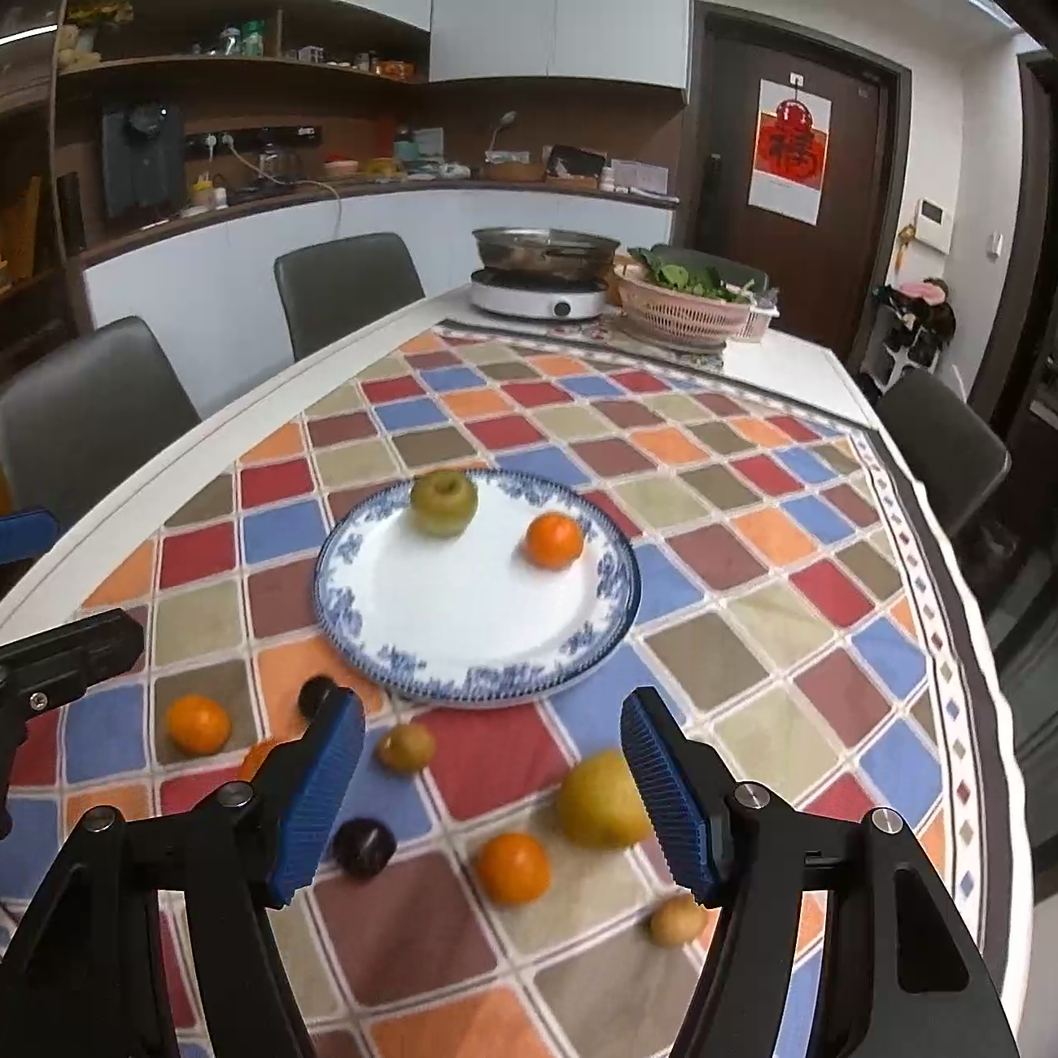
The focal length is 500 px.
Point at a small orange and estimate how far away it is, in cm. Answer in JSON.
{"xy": [553, 539], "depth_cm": 32.8}
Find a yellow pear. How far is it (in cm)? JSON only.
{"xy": [599, 801], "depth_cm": 19.0}
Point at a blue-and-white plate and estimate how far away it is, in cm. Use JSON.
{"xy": [364, 627], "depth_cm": 29.4}
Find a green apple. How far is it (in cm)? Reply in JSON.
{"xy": [443, 503], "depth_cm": 33.7}
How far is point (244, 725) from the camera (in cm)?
24.9
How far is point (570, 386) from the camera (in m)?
0.577
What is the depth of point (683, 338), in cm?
68.8
